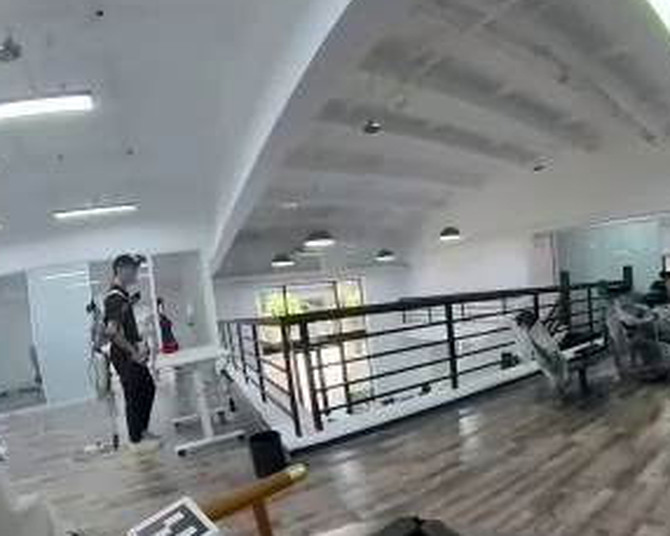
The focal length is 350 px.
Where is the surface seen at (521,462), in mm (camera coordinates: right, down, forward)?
(1063, 1124, 1656)

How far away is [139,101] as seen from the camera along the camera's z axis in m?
4.042

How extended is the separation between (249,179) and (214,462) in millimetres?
2226

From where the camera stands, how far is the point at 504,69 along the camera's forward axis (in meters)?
3.587

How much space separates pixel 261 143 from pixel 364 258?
351.9 centimetres

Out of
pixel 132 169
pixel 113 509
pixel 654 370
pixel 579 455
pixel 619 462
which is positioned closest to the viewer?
pixel 619 462

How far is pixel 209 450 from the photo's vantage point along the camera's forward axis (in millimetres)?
2707

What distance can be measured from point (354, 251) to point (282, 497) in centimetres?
437.6

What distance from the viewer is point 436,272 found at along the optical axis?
17.663 ft

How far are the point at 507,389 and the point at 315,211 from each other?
13.454ft

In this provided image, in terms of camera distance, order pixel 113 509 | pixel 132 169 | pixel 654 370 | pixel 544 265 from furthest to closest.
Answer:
pixel 132 169 > pixel 544 265 > pixel 654 370 > pixel 113 509

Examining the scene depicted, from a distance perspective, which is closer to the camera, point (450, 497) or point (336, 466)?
point (450, 497)

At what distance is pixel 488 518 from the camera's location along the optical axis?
1.228 meters

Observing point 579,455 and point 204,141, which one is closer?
point 579,455

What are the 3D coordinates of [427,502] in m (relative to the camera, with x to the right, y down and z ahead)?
(0.426, 1.176, 1.484)

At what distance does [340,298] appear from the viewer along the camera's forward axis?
18.421 ft

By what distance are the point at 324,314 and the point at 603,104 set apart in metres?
4.341

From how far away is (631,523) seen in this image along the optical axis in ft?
2.890

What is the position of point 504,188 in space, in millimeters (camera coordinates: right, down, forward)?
(2832, -1471, 5683)

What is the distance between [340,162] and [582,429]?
489.4 centimetres

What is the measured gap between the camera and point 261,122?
2.554m

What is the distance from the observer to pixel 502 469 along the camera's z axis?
5.338 feet

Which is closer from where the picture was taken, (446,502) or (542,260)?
(446,502)
